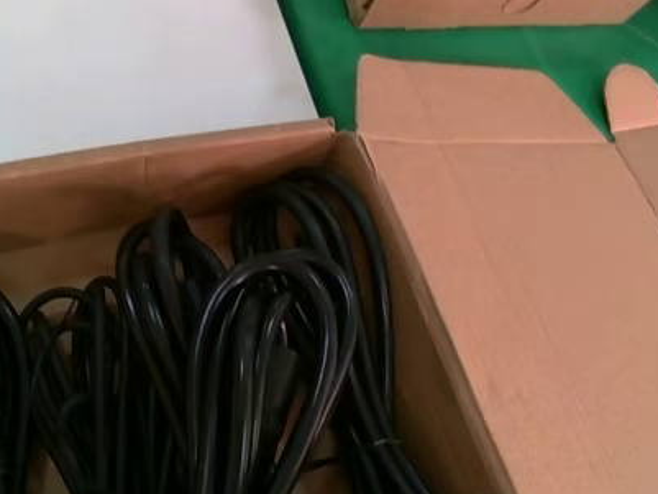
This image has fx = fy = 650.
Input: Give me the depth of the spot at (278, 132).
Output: ~9.8 in
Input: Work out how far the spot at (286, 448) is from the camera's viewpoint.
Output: ~7.7 in
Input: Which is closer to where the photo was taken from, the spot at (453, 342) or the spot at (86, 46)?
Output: the spot at (453, 342)
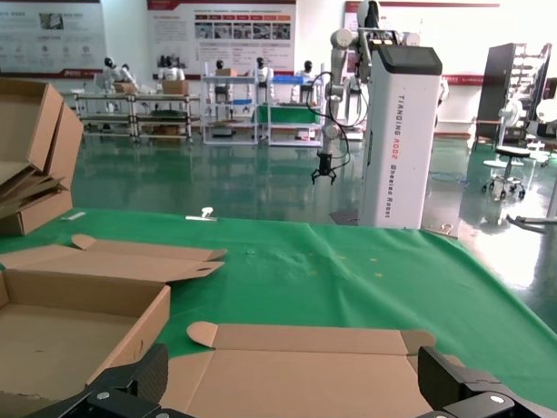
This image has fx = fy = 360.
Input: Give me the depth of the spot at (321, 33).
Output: ~221.5 in
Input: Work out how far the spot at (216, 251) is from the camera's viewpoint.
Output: ~26.5 in
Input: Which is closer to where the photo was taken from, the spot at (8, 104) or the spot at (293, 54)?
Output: the spot at (8, 104)
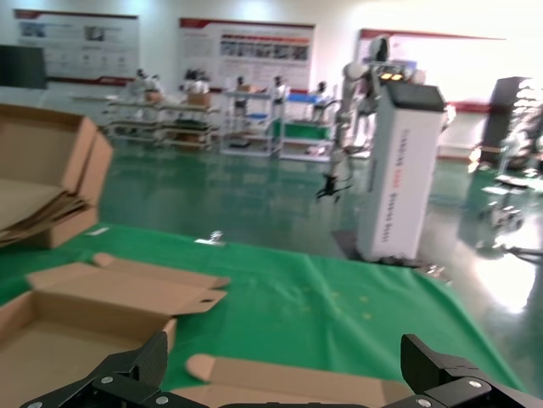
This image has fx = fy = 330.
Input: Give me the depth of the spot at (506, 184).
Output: ~124.3 in
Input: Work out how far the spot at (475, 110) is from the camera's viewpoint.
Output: ~215.3 in
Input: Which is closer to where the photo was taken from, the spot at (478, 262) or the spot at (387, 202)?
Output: the spot at (387, 202)
